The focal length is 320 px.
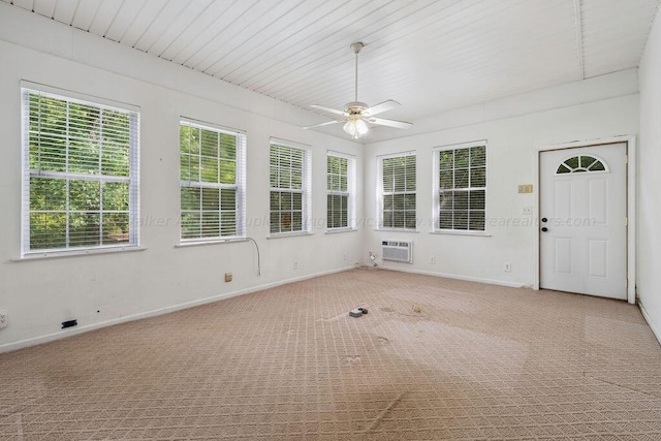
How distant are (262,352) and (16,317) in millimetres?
2192

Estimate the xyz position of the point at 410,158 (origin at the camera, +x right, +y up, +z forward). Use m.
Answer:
(1.56, 1.21, 6.16)

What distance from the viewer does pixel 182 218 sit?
3930 mm

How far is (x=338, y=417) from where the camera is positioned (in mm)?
1828

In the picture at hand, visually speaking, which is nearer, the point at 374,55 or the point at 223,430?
the point at 223,430

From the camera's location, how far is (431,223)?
5.86 m

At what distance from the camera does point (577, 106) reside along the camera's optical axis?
4395 millimetres

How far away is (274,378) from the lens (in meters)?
2.26

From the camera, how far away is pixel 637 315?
3.58 m

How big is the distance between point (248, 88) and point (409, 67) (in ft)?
7.46

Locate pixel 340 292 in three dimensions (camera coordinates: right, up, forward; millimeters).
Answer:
(145, -1070, 4676)

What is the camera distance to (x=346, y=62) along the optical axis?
3766 millimetres

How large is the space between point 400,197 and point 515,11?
12.5 ft

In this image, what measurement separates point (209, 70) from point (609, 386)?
496cm

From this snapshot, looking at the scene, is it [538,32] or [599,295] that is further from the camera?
[599,295]

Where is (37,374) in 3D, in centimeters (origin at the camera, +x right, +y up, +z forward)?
(-214, -113, 231)

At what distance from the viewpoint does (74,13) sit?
9.48 ft

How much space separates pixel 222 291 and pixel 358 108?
2.96 m

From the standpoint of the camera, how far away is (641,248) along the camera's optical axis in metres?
3.73

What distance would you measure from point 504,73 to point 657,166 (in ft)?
6.48

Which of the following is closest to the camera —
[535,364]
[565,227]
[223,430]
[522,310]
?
[223,430]

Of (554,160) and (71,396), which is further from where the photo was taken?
(554,160)

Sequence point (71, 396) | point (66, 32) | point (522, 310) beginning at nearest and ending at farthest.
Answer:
point (71, 396), point (66, 32), point (522, 310)
